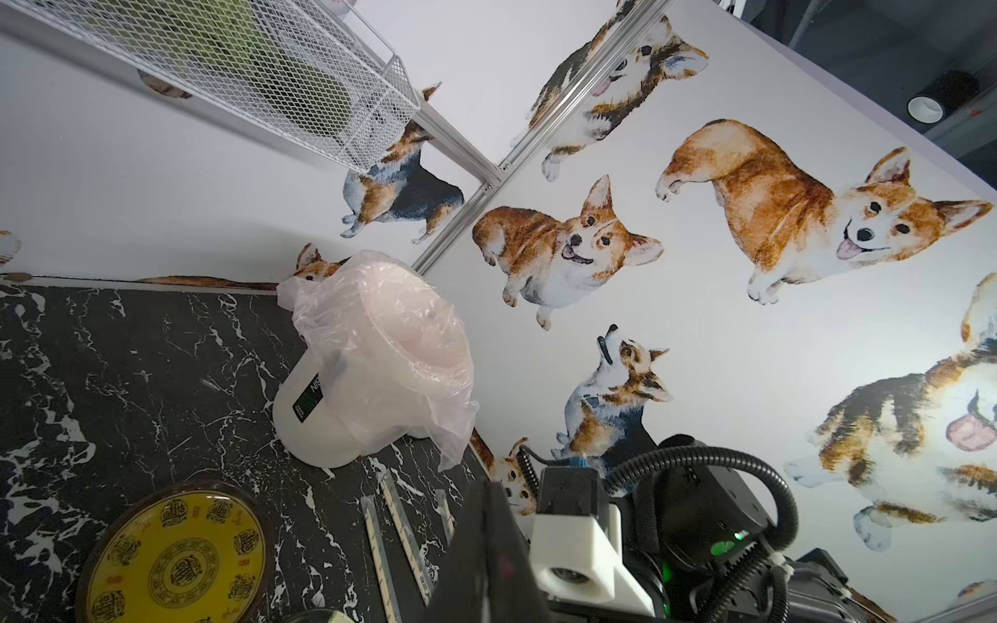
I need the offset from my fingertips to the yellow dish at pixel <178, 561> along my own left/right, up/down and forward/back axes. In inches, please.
For the tool tip to get to the yellow dish at pixel <178, 561>, move it 11.8 inches left, 10.7 inches down and 5.2 inches forward.

